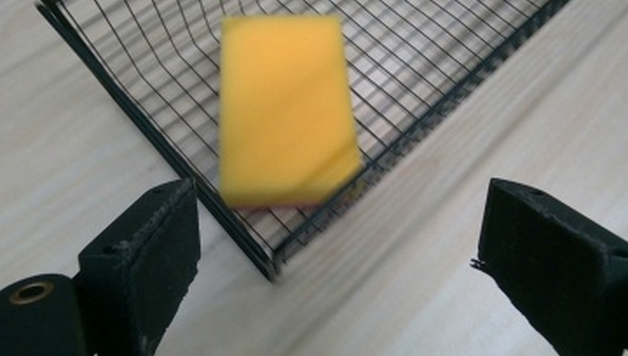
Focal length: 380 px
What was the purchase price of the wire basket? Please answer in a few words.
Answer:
The photo cannot show that.
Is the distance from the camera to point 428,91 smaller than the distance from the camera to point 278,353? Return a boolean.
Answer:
false
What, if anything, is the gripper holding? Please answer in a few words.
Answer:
Nothing; the gripper is empty.
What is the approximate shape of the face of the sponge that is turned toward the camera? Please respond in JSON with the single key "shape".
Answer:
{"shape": "rectangular"}
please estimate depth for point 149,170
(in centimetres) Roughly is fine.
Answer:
21
